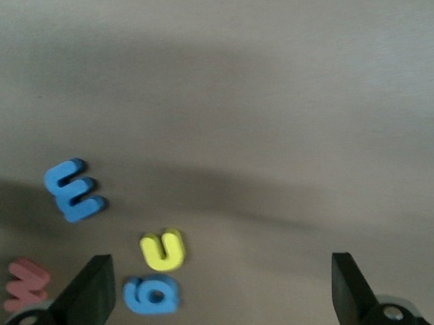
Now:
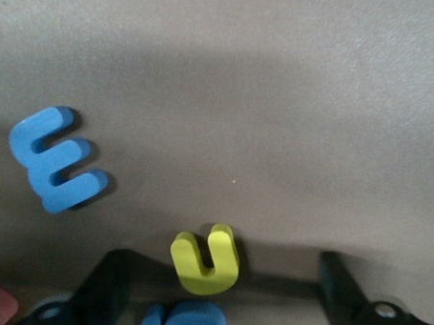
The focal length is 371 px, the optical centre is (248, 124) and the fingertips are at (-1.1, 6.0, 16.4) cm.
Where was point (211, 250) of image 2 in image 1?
[165, 244]
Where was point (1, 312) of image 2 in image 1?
[40, 279]
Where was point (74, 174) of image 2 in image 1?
[83, 199]
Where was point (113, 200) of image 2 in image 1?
[107, 213]
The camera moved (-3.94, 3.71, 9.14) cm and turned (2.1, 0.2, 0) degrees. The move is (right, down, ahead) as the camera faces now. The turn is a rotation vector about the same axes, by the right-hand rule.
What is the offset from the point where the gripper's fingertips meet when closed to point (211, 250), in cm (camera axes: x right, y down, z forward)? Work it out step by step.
In image 1: (165, 244)
Lens distortion: small
Corrected for the turn = (165, 244) rotated by (-2.1, -0.2, 0) degrees = (163, 259)
Shift in x = 163 - 211 = -48 px
Pixels from centre = 163 - 248 = -85 px
Depth = (focal length * move right - pixels from centre * move ahead) / shift = (371 * (-3.94) - (-85) * 9.14) / (-48) = (-1461.74 - (-776.9)) / (-48) = -684.84 / (-48) = 14.3 cm
Right of the camera = (x - centre x) * depth / focal length = (211 - 248) * 14.3 / 371 = -1.4 cm
Down from the camera = (y - centre y) * depth / focal length = (250 - 124) * 14.3 / 371 = 4.9 cm
Offset = (right, down, depth) - fingertips = (-1.4, 4.9, 14.3) - (-1.1, 6.0, 16.4) = (-0.3, -1.1, -2.1) cm
Between the fingers? maybe
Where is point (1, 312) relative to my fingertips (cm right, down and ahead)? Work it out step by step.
In image 1: (40, 279)
Lens distortion: small
Corrected for the turn = (40, 279) rotated by (-2.1, -0.2, 0) degrees = (35, 296)
Shift in x = 35 - 1 = 34 px
Pixels from centre = 35 - 248 = -213 px
Depth = (focal length * move right - pixels from centre * move ahead) / shift = (371 * (-3.94) - (-213) * 9.14) / 34 = (-1461.74 - (-1946.82)) / 34 = 485.08 / 34 = 14.3 cm
Right of the camera: about -9.6 cm
Down from the camera: about 7.3 cm
Offset = (right, down, depth) - fingertips = (-9.6, 7.3, 14.3) - (-1.1, 6.0, 16.4) = (-8.5, 1.3, -2.1) cm
Between the fingers? no
